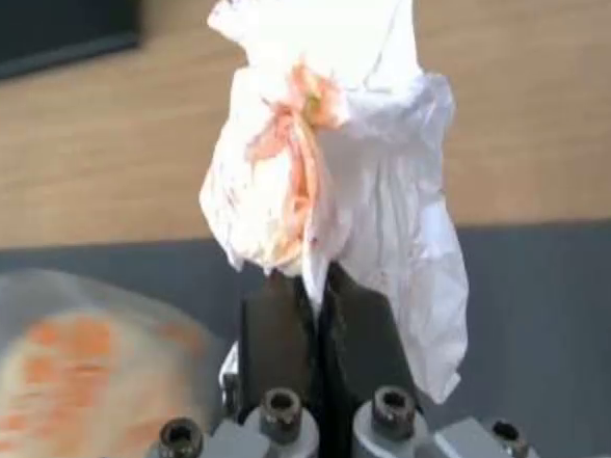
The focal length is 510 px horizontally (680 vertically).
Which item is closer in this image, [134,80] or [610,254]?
[610,254]

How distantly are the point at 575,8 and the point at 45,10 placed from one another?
0.300 metres

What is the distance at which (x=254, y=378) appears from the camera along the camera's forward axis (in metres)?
0.101

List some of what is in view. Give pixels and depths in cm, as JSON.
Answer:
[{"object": "crumpled white tissue", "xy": [337, 159], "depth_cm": 13.4}]

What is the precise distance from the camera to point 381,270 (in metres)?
0.144

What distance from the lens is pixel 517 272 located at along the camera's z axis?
0.220 meters

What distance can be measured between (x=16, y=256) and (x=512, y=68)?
10.36 inches

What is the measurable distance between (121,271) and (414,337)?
0.143 meters

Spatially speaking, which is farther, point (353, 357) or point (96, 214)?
point (96, 214)

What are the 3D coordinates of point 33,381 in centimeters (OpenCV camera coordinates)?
(-8.1, 3.4, 14.4)

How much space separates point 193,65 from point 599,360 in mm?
230

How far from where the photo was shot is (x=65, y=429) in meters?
0.139

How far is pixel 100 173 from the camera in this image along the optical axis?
10.53 inches

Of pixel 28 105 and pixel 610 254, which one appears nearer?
pixel 610 254

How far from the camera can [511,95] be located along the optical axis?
0.272 m

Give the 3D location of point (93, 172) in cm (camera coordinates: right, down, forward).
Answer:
(-11.3, -2.2, 26.8)

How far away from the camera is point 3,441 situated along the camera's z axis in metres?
0.134

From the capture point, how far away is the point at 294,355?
108mm
